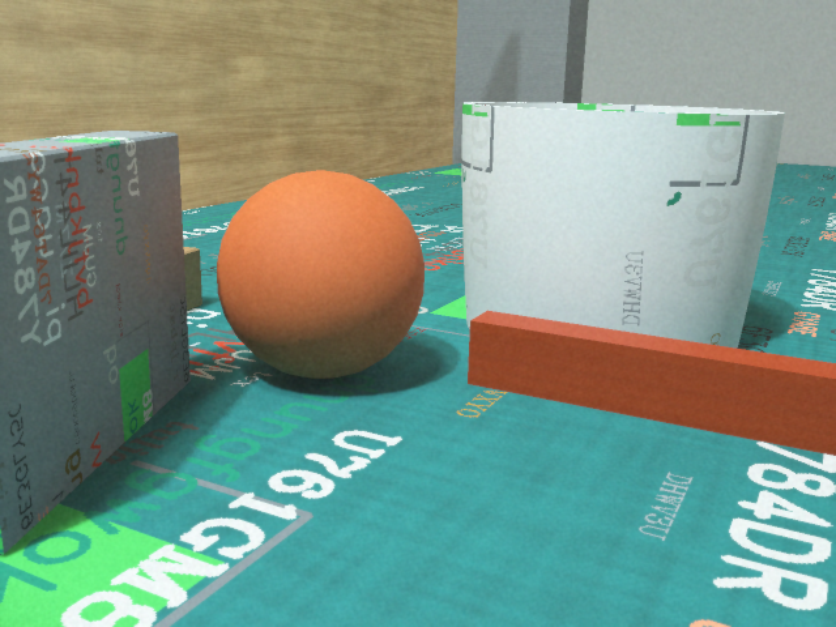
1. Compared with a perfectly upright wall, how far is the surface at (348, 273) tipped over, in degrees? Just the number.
13
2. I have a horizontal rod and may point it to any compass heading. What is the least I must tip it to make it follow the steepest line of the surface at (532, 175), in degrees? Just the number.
88
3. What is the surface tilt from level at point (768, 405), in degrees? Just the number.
90
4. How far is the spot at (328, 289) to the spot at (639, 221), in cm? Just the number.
10.5
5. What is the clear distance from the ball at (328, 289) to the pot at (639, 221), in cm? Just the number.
3.3
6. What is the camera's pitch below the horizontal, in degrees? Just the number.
16
